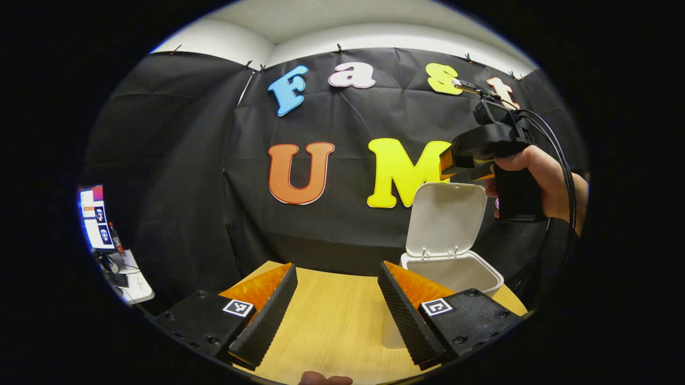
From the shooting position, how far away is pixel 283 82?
61.8 cm

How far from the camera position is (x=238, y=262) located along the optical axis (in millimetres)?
673

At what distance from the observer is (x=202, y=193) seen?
513 millimetres

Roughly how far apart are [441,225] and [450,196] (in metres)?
0.073

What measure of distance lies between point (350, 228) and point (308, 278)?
10.84 inches

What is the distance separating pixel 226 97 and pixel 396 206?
943mm

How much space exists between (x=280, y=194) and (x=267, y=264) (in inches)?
13.63

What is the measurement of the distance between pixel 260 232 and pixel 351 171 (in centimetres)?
48.4

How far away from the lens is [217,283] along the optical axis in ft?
1.683

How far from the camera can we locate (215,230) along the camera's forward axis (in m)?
0.568

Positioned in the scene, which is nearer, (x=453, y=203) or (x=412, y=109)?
(x=453, y=203)

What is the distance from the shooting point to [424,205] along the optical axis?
0.998 feet

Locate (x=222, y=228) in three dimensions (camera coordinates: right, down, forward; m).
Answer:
(-0.539, 0.177, 0.609)

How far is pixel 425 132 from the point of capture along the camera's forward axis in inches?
22.24

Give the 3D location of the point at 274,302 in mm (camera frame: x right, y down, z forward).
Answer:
(-42, 76, 78)

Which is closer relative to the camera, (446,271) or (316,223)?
(446,271)

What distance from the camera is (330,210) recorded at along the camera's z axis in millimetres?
622

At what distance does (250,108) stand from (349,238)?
0.809 m

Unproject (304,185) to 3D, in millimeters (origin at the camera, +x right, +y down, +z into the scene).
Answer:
(-144, -35, 638)

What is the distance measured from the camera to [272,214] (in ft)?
2.139

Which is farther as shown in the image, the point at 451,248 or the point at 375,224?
the point at 375,224
